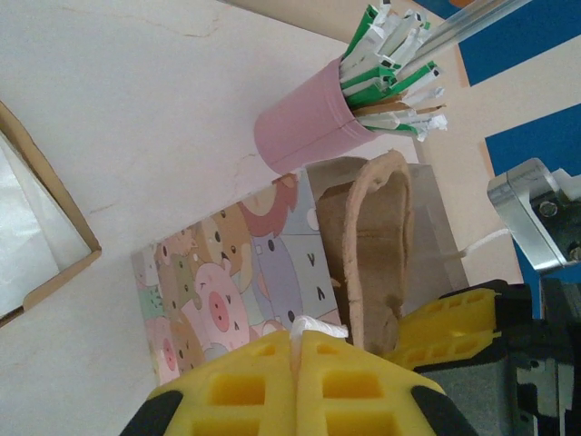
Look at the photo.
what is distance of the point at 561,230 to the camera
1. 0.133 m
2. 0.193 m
1
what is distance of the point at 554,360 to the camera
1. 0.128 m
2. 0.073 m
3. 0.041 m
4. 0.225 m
1
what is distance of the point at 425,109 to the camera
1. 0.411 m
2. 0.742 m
1
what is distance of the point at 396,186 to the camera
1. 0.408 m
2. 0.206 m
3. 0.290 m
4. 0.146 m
2
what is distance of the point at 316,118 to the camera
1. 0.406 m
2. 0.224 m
1
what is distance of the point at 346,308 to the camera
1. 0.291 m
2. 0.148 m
2
